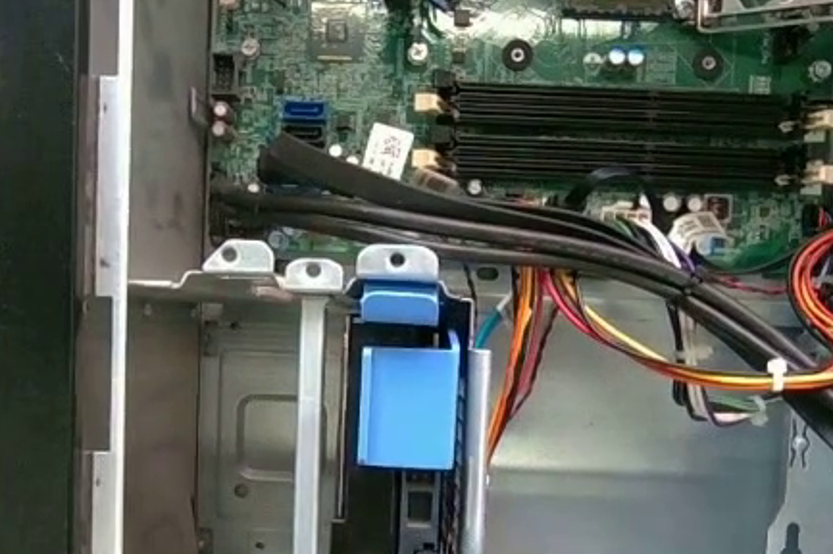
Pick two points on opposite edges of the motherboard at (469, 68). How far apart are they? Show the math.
True span: about 24.1 cm
Endpoints: (214, 53), (832, 90)
Span in pixels = sqrt((832 - 214)^2 + (90 - 53)^2) = 619 px
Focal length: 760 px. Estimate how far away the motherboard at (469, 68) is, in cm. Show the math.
Distance = focal length * true span / span in pixels = 760 * 24.1 / 619 = 29.6 cm
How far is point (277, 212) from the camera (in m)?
0.249
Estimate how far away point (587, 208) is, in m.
0.295
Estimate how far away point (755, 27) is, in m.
0.286
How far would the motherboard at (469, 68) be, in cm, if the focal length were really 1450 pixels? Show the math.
Distance = focal length * true span / span in pixels = 1450 * 24.1 / 619 = 56.5 cm
